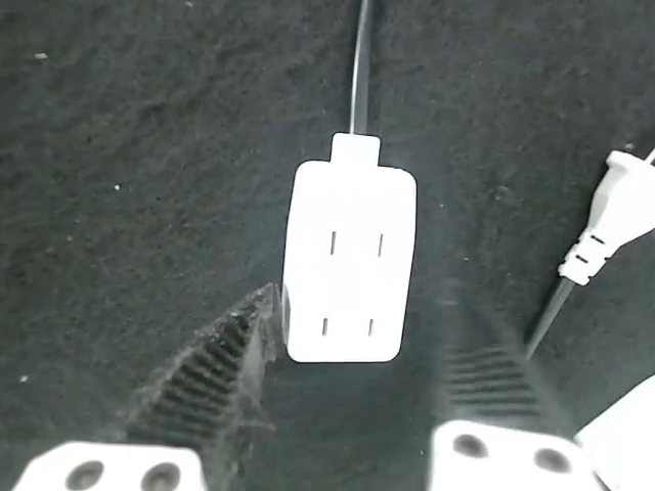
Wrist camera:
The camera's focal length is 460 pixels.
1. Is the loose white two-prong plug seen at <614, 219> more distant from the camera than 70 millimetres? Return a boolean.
True
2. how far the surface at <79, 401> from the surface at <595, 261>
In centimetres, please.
16 centimetres.
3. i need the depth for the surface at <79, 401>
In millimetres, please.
132 millimetres.
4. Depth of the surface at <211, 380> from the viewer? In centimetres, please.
9 centimetres.
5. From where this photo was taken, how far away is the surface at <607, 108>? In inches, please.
5 inches.
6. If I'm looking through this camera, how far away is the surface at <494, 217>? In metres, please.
0.14 metres.
